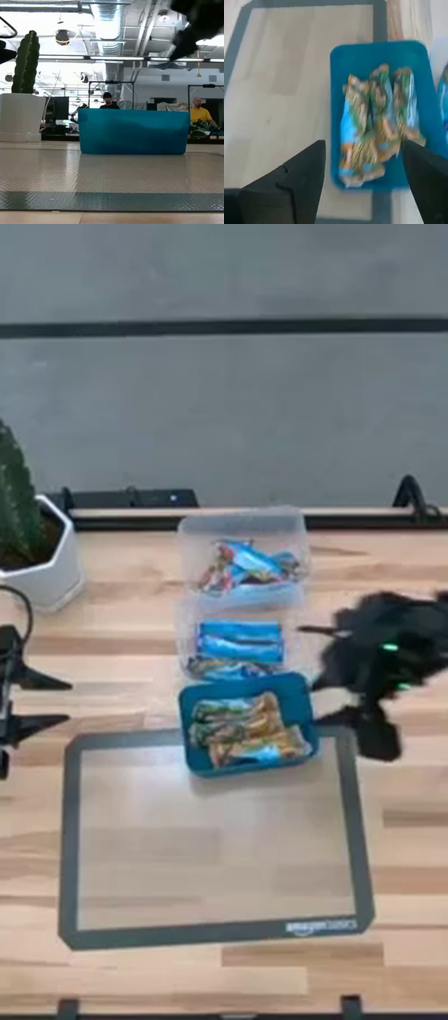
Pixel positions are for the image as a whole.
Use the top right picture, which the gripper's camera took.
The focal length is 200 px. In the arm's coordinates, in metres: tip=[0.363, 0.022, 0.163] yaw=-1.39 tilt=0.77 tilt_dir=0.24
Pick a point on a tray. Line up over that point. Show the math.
Tray: pixel (339, 74)
Where the gripper would land: (361, 176)
Offset right in the image ≈ -0.027 m
Offset up in the image ≈ 0.133 m
Image right, in the arm's axes = (cos(yaw), sin(yaw)) = (cos(-1.39), sin(-1.39)) = (0.180, -0.984)
Image up, in the arm's axes = (-sin(yaw), cos(yaw)) = (0.984, 0.180)
Move = offset right * image right + offset up * image up = -0.027 * (0.180, -0.984) + 0.133 * (0.984, 0.180) = (0.126, 0.051) m
Target = tip + move = (0.363, 0.022) + (0.126, 0.051) = (0.489, 0.073) m
Length of the move = sqrt(0.126^2 + 0.051^2) = 0.136 m
Lined up before the move (within 0.02 m)? 0.136 >= 0.02, so no
